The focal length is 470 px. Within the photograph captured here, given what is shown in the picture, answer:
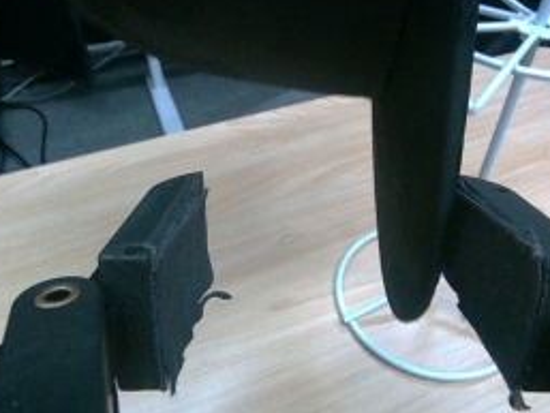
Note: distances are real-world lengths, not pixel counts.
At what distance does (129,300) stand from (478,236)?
0.064 m

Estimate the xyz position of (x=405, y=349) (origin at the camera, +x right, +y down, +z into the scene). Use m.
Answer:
(0.087, 0.095, 0.309)

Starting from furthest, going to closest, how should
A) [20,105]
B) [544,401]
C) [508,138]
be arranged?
[20,105], [508,138], [544,401]

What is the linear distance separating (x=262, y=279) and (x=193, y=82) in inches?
60.96

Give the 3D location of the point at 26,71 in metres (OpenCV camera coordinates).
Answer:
(-0.965, -0.526, 1.807)

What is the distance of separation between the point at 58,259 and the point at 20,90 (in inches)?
64.00

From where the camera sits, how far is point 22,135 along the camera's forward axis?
1536mm

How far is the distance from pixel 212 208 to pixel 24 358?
35.8cm

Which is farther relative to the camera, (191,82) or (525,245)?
(191,82)

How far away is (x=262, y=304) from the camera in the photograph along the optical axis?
339 mm

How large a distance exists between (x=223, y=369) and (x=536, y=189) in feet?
1.052

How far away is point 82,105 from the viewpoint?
5.480 feet

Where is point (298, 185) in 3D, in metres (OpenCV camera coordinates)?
(0.022, -0.020, 0.434)

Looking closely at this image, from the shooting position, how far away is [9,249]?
0.385m

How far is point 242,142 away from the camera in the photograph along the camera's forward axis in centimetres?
48.5

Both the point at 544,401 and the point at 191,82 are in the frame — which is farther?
the point at 191,82

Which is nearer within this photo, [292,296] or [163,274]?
[163,274]

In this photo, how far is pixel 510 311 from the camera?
7.9 centimetres

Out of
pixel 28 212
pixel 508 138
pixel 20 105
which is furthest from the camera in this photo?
pixel 20 105

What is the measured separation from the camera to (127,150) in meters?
0.480

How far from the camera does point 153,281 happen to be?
0.072 metres

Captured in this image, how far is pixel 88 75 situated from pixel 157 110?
372 mm

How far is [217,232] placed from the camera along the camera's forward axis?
15.49 inches
